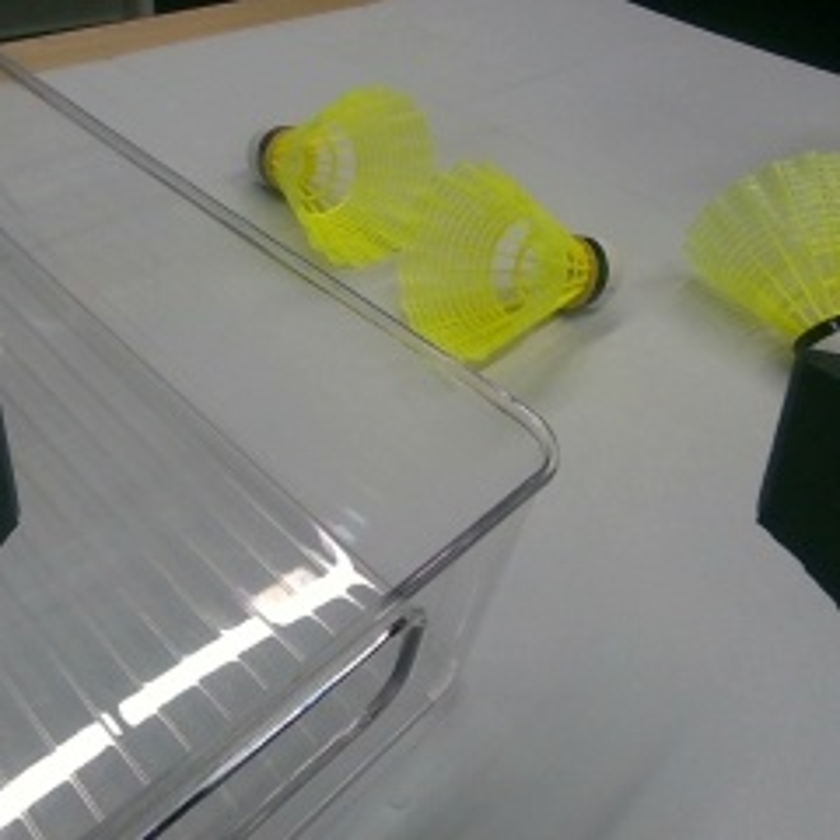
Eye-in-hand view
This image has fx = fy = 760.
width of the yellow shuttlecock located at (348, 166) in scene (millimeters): 59
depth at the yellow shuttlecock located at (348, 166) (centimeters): 28.4
